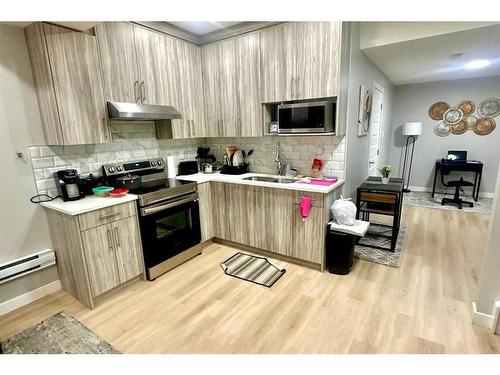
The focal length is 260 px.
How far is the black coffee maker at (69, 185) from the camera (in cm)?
222.5
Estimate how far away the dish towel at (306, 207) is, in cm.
252.5
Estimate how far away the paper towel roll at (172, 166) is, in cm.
324.3
